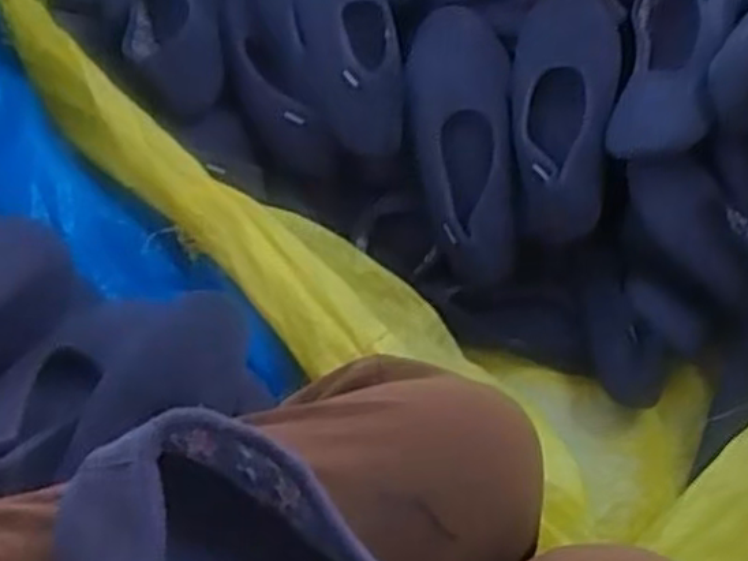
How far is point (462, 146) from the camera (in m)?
0.890
